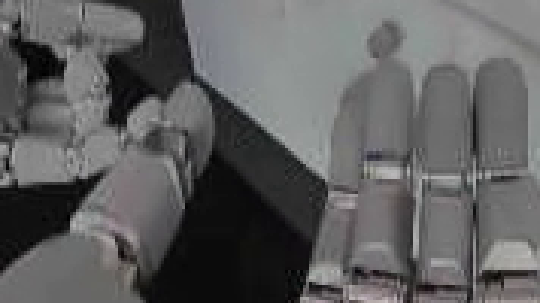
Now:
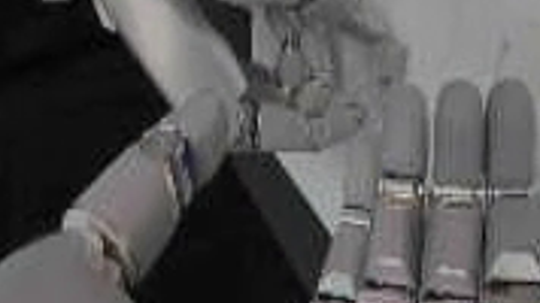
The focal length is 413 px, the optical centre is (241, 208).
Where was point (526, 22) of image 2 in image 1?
out of view
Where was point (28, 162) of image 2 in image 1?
[2, 198]
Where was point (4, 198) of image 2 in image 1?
out of view
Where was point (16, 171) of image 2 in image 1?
out of view
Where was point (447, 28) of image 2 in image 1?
out of view
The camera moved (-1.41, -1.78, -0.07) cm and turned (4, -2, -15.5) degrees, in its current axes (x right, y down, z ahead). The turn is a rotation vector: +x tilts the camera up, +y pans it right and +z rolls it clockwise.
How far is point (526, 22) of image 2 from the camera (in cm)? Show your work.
In image 1: out of view, so can't triangulate
Depth ~ 15.0 cm
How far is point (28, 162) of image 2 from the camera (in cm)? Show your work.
In image 1: (2, 198)
Lens distortion: too large to triangulate
Depth ~ 112.3 cm
